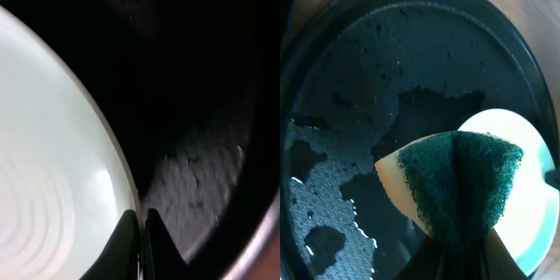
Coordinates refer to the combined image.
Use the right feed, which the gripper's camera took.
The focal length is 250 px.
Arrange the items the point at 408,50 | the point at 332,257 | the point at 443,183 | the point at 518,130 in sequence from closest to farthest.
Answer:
the point at 443,183 < the point at 332,257 < the point at 408,50 < the point at 518,130

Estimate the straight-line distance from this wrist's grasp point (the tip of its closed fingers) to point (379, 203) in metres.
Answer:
0.13

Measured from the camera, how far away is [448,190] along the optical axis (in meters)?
0.08

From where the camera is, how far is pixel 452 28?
10.63 inches

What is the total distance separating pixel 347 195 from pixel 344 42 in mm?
117

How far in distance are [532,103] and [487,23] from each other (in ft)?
0.43

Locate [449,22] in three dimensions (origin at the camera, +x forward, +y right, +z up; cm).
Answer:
(26.7, 3.1, 12.5)

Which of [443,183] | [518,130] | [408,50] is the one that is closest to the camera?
[443,183]

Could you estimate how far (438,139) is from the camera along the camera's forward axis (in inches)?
3.36

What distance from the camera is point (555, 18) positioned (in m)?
0.41

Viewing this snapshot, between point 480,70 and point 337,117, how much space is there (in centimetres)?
17.2

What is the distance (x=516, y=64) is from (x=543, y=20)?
132 mm

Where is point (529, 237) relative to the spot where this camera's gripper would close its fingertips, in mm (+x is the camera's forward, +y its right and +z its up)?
(213, 126, -92)

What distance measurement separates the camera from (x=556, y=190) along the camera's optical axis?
31.2 cm

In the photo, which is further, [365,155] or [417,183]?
[365,155]

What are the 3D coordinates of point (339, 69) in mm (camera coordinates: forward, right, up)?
(203, -60, 53)

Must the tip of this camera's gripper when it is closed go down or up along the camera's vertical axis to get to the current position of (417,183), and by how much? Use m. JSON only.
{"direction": "up", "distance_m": 0.020}

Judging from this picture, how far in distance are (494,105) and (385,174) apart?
24.0cm

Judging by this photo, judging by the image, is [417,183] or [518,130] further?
[518,130]

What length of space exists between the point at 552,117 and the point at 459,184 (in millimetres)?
326

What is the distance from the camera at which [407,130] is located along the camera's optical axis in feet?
0.76

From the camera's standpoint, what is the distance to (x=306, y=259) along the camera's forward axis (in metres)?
0.18

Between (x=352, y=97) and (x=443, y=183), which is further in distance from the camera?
(x=352, y=97)

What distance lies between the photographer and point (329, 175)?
19.5 cm

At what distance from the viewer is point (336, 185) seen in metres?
0.20

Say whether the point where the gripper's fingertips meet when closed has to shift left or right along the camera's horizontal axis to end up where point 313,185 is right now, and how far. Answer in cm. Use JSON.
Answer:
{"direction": "left", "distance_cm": 8.7}

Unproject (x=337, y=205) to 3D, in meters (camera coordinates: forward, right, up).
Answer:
(0.197, -0.059, -0.048)
